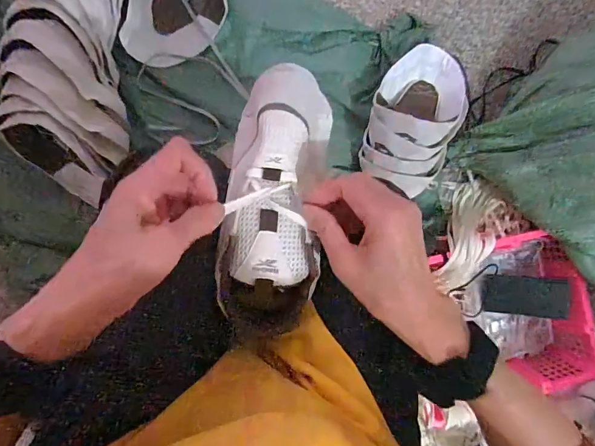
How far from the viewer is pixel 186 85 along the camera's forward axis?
2.659 feet

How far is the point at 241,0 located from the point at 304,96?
556mm

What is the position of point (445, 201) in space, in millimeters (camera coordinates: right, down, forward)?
(325, -47, 845)

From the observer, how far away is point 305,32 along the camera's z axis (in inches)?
32.57

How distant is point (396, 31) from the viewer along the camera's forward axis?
832mm

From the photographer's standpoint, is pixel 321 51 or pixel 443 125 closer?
pixel 443 125

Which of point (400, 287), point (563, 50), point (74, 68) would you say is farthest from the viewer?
point (563, 50)

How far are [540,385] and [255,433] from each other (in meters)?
0.73

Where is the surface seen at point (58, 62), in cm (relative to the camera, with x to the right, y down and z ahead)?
(-38.1, -25.6, 65.6)

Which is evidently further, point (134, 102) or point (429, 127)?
point (134, 102)

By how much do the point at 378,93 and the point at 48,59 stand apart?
559mm

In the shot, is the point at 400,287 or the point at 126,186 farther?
the point at 400,287

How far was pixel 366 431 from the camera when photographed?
322mm

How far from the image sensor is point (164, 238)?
0.27m

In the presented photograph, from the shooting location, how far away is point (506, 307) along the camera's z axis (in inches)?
33.19

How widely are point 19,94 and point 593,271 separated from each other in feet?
3.46

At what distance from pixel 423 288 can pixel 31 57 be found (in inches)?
27.30

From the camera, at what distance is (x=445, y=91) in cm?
77.4

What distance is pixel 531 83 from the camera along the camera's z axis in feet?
2.66

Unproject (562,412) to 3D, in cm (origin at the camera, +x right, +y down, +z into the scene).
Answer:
(51.4, 36.7, 73.2)

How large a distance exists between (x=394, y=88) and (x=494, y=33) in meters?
0.32

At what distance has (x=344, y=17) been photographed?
835 millimetres

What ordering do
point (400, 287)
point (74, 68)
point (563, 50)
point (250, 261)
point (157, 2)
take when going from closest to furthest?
point (400, 287)
point (250, 261)
point (74, 68)
point (157, 2)
point (563, 50)
